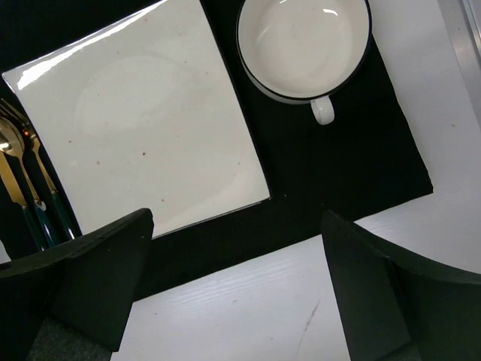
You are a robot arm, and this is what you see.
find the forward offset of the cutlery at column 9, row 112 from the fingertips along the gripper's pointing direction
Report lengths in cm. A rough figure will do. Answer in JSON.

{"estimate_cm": 17}

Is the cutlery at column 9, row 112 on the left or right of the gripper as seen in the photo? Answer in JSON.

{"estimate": "left"}

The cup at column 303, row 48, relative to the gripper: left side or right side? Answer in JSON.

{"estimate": "right"}

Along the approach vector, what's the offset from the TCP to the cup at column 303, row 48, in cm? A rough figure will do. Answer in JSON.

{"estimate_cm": 18}

